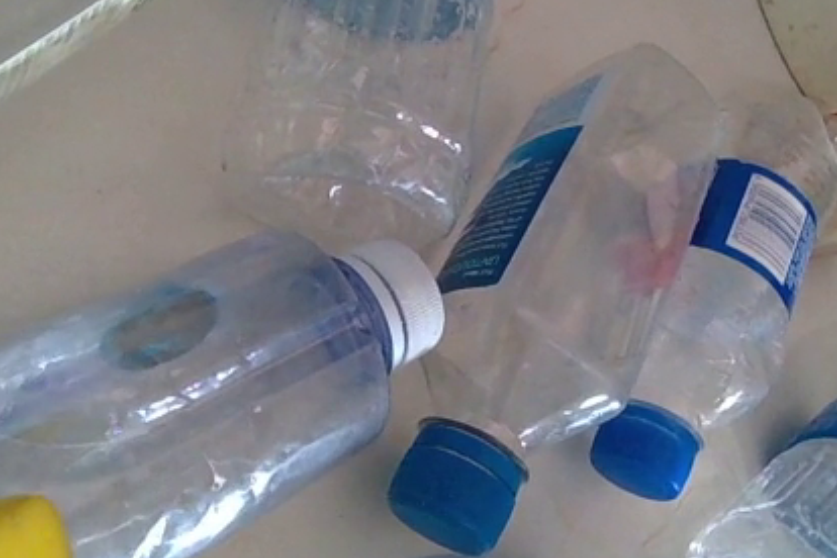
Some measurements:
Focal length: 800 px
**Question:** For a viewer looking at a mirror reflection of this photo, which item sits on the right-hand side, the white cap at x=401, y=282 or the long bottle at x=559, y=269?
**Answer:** the white cap

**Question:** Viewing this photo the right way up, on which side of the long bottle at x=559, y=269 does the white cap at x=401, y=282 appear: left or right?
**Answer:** left

